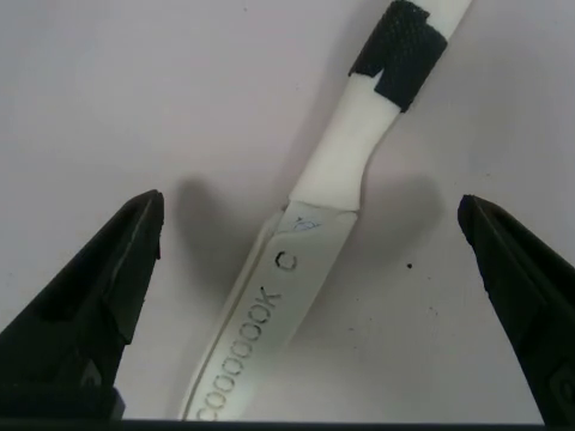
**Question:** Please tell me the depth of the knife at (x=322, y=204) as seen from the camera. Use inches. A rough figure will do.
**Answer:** I'd say 6 inches.

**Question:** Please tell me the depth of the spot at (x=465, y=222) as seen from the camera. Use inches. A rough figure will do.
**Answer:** I'd say 5 inches.

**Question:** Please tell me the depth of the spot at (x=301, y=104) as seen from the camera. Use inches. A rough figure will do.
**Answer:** I'd say 6 inches.

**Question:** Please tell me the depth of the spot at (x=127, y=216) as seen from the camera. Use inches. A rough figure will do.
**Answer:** I'd say 4 inches.

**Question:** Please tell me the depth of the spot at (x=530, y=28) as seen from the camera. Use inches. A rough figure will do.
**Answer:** I'd say 6 inches.

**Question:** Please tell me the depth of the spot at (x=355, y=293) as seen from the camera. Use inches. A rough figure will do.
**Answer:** I'd say 6 inches.

